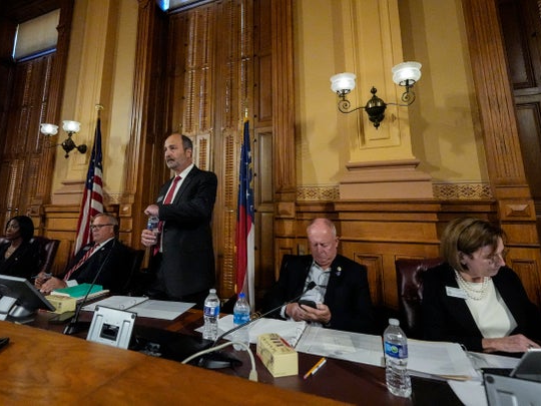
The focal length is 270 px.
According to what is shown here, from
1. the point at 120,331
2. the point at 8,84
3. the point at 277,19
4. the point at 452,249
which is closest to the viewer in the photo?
the point at 120,331

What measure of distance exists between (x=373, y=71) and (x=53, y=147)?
4493 millimetres

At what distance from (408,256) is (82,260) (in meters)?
2.75

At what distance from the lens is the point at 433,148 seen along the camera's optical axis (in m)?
2.57

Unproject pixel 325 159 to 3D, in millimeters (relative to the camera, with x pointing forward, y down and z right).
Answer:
(2806, -440, 546)

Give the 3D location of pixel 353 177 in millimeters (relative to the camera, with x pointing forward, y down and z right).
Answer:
(2506, -227, 738)

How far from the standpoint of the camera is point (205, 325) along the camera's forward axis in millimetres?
1141

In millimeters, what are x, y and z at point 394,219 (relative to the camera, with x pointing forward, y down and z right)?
(2350, 134, 1031)

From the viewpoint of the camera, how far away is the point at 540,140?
2645 millimetres

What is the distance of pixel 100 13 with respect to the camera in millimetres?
3953

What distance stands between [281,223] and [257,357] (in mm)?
1854

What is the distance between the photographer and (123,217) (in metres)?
3.32

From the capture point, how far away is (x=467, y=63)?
8.47 feet

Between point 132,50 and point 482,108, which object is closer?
point 482,108

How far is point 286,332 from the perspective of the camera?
115 centimetres

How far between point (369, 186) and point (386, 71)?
1.09m

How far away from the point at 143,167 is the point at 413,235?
3.09 meters

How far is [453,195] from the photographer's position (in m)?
2.44

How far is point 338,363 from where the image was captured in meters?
0.90

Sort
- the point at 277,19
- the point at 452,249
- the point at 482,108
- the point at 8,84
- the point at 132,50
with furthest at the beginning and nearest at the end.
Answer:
the point at 8,84 > the point at 132,50 > the point at 277,19 > the point at 482,108 > the point at 452,249

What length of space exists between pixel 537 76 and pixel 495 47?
680mm

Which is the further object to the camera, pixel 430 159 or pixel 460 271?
pixel 430 159

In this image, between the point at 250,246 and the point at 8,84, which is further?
the point at 8,84
